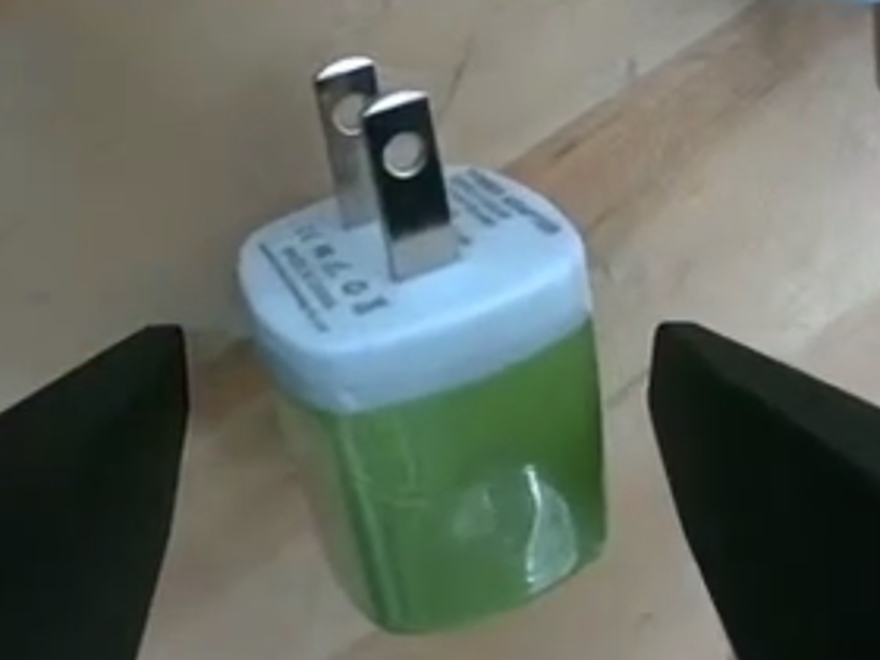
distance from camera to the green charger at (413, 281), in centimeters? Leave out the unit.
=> 8.4
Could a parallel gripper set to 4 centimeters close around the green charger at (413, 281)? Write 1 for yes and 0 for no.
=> 1
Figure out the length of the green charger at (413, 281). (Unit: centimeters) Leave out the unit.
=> 5.0
